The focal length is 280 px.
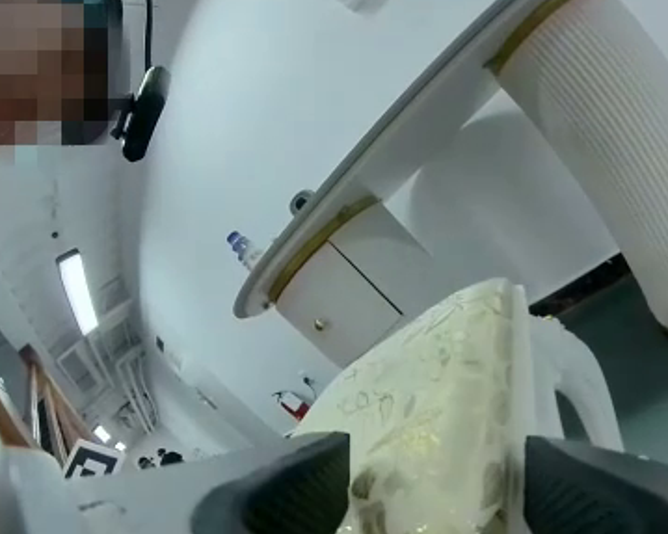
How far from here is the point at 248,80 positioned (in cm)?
76.6

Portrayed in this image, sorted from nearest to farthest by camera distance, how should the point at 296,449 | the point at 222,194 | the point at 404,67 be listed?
the point at 296,449 → the point at 404,67 → the point at 222,194

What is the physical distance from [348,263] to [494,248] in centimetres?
60.3

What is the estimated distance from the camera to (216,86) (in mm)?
820

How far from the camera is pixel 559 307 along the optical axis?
2.248 ft

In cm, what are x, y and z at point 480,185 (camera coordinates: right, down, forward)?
(47.4, -29.0, 84.0)

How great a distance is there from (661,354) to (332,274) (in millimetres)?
733

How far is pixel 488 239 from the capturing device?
89.9 centimetres

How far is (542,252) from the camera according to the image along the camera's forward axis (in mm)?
817

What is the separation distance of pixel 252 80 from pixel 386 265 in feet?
2.115

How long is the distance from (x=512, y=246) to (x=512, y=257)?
0.144ft

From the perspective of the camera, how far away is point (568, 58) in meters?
0.298

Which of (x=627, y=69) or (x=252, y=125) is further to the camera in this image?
(x=252, y=125)

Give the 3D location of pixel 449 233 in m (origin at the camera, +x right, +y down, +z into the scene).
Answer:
(0.409, -0.129, 0.956)

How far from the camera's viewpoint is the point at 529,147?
0.716 meters

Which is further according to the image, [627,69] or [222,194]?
[222,194]

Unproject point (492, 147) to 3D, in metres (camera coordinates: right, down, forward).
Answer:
(0.480, -0.403, 0.776)

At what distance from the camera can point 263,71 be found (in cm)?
73.3

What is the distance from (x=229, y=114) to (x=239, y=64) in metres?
0.149

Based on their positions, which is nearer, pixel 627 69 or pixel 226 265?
pixel 627 69

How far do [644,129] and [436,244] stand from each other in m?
0.764

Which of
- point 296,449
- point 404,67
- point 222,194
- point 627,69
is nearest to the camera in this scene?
point 296,449

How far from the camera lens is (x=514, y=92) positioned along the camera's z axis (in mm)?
427
